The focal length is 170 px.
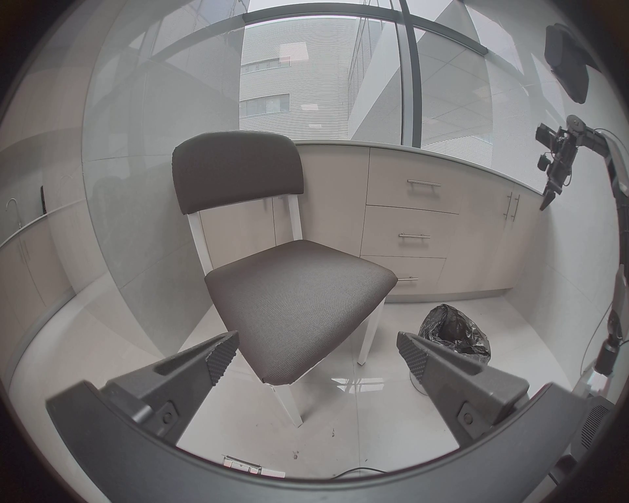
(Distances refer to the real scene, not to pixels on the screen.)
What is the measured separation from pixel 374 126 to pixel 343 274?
1120 millimetres

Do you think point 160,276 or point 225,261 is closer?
point 160,276

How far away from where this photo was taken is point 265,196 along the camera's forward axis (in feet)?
1.624

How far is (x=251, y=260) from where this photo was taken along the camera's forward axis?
0.457 m

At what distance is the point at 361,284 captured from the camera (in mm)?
351

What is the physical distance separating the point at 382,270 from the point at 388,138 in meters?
1.056

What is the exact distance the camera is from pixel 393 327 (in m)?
0.763

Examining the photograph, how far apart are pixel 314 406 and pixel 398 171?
0.901m

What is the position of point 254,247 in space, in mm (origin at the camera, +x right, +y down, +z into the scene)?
(-279, -21, 763)

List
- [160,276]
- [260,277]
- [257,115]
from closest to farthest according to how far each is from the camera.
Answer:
[260,277] < [160,276] < [257,115]

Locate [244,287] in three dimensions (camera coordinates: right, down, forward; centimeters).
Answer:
(-15.0, 7.5, 34.2)

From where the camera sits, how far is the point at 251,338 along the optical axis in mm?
232

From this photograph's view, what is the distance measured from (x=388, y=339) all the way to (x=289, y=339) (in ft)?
2.189

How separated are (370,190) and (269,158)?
1.278 ft

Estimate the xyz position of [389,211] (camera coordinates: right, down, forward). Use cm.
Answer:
(30.5, -16.6, 64.5)

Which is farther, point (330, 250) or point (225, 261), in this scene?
point (225, 261)

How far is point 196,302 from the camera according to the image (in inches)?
29.53

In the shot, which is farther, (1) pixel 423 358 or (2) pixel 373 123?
(2) pixel 373 123

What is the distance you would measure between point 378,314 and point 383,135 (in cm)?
114.4

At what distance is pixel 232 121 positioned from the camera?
34.74 inches

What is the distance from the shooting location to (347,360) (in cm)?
61.8

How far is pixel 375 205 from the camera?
64.1 centimetres

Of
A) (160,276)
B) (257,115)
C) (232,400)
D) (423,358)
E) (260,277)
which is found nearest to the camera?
(423,358)
